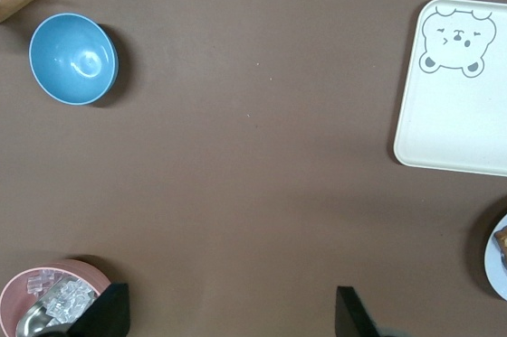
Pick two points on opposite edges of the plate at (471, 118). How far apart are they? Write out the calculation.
Physical size ≈ 27.1 cm
Opposite edges: (466, 172), (484, 2)
Size in the image = √((484 - 466)² + (172 - 2)²) = 171 px
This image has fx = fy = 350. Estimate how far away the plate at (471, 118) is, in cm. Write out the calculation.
Distance from the camera = focal length · physical size / size in the image = 350 · 27.1 / 171 = 55.5 cm
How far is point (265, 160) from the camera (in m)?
0.611
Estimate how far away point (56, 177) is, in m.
0.633
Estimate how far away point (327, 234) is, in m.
0.638
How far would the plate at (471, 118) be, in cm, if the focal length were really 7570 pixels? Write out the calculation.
Distance from the camera = focal length · physical size / size in the image = 7570 · 27.1 / 171 = 1199.7 cm
